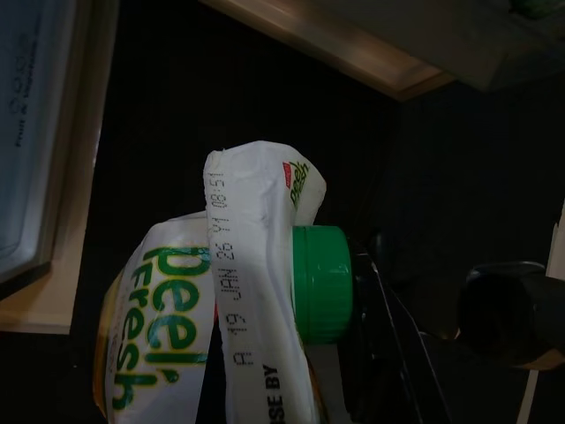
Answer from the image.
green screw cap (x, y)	323,284
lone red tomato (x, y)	Lone red tomato not visible
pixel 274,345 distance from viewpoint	6.5 centimetres
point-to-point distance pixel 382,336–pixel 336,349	1.8 centimetres
